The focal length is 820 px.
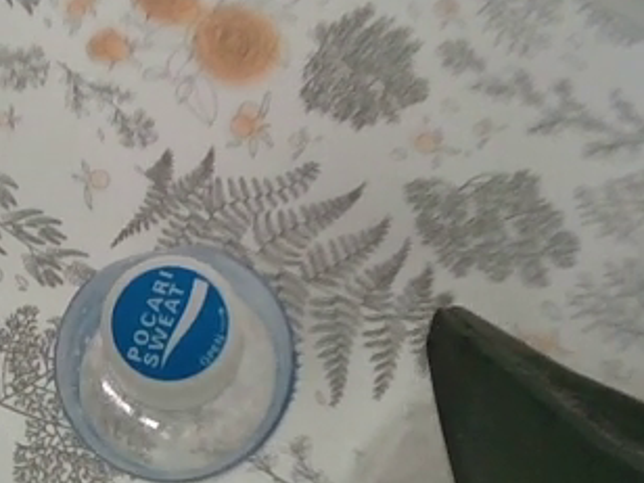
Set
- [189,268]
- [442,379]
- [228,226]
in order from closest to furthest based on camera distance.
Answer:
[442,379]
[189,268]
[228,226]

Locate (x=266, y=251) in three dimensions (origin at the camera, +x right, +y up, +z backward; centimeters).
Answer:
(-2.4, -0.4, -34.5)

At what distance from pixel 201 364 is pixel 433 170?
0.711 ft

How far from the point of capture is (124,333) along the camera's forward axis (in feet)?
0.56

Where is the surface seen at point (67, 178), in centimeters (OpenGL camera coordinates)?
(-11.0, 2.7, -34.4)

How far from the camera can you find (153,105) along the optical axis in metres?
0.36

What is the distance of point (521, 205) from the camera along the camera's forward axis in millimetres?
368

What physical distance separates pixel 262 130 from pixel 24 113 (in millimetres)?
106

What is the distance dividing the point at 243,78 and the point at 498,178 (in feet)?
0.40

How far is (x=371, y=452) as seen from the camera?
0.33 m

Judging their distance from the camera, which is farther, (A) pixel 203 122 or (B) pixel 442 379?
(A) pixel 203 122

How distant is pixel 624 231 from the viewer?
0.37m

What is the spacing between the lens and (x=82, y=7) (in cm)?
37.2

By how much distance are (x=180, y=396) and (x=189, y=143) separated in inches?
7.77

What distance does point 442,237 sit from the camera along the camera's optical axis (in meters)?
0.36

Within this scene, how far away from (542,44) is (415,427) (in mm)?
190

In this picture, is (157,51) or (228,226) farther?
(157,51)

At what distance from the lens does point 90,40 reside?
367 millimetres

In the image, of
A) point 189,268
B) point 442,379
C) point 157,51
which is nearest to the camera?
point 442,379

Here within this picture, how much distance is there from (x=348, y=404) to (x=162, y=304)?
171mm

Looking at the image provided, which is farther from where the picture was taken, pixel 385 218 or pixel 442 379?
pixel 385 218

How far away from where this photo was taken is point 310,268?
346 millimetres

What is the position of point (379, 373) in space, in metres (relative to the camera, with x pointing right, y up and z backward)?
(0.022, -0.052, -0.335)
